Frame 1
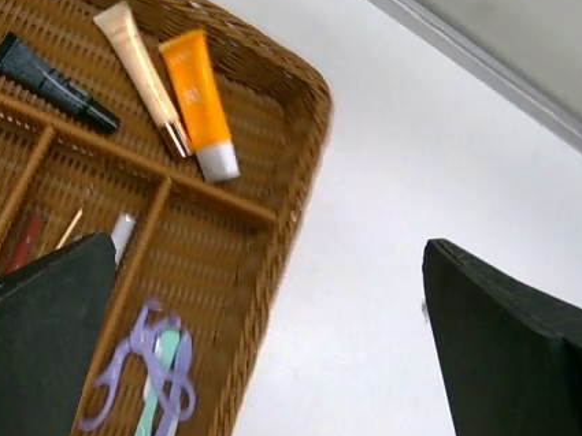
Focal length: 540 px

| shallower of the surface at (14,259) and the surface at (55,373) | the surface at (55,373) |
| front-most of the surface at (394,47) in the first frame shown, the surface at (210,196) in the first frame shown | the surface at (210,196) in the first frame shown |
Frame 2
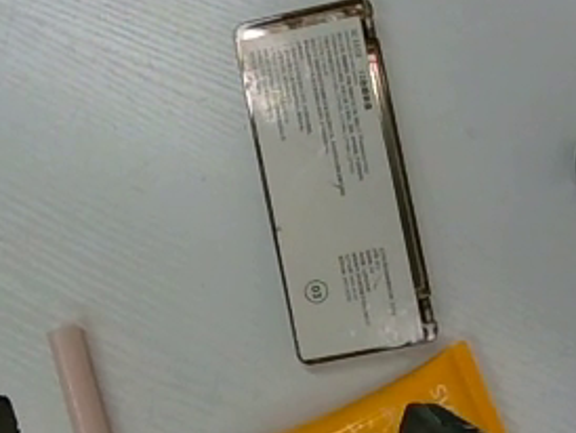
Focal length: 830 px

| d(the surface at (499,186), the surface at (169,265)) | 12.6 cm |
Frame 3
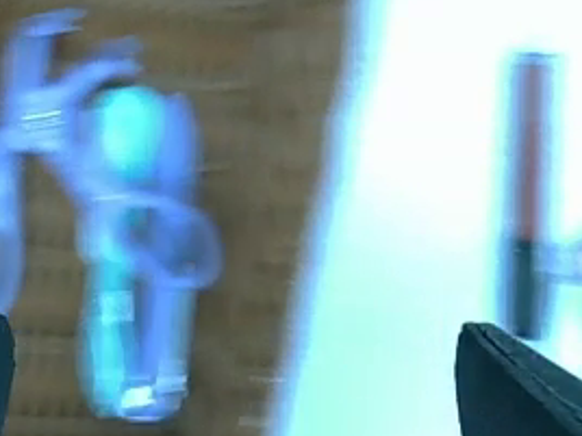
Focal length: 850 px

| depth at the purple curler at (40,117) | 24.6 cm |
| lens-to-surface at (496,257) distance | 30.8 cm |
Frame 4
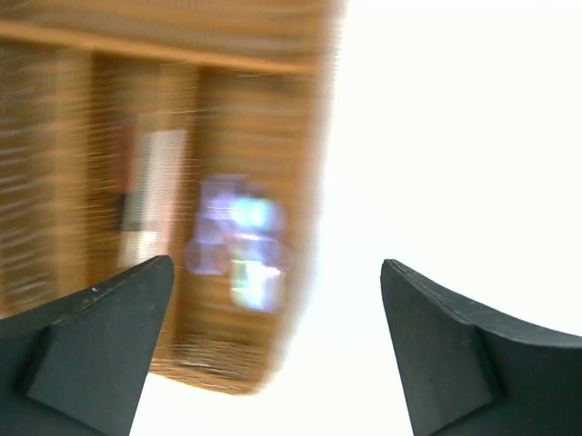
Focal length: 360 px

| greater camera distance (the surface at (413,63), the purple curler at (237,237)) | the purple curler at (237,237) |
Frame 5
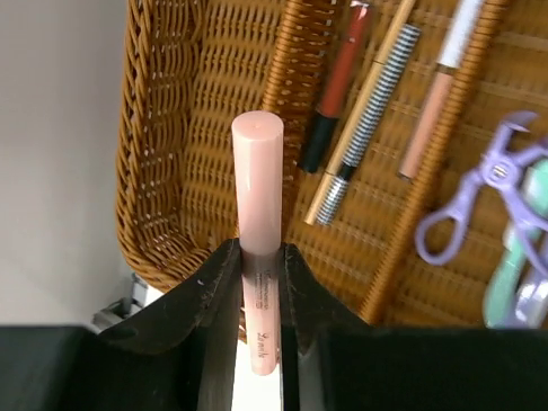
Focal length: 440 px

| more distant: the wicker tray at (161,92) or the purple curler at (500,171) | the wicker tray |
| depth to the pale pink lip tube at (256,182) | 11.6 cm |
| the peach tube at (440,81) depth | 22.5 cm |
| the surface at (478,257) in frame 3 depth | 30.6 cm |
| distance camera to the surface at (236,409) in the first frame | 38.0 cm |
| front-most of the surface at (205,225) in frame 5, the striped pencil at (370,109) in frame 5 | the striped pencil at (370,109) in frame 5 |
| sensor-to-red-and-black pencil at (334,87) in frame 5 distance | 25.3 cm |
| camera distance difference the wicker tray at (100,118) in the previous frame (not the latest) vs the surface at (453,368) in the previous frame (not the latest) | 21.7 cm |
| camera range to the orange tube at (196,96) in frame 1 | 40.2 cm |
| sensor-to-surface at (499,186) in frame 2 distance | 31.6 cm |
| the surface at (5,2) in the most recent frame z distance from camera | 27.2 cm |
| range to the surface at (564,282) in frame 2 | 31.3 cm |
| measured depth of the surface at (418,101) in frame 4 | 27.3 cm |
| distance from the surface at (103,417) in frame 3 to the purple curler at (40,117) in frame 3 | 10.0 cm |
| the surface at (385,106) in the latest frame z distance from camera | 25.1 cm |
